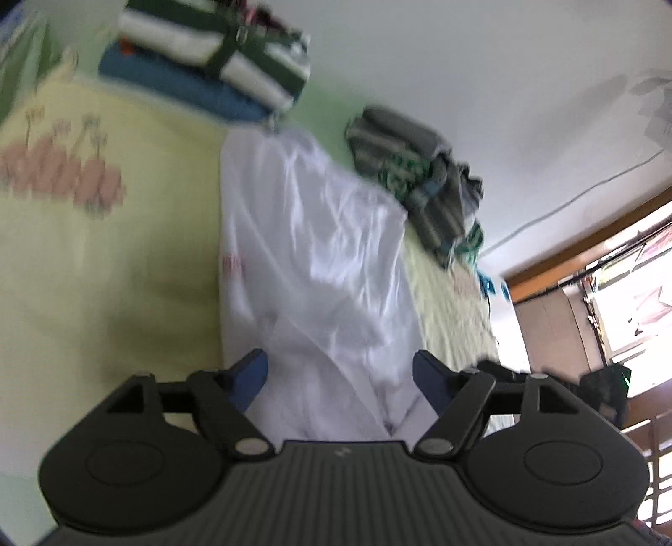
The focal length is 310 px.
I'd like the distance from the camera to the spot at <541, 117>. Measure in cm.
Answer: 58.3 centimetres from the camera.
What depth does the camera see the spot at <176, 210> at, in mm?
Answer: The camera is 217 millimetres from the spot at <176, 210>.
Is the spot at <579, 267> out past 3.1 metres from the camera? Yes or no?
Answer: No.
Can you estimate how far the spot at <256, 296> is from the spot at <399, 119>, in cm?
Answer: Roughly 41.7 centimetres in a straight line.
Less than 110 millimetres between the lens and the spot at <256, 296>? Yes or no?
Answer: No.
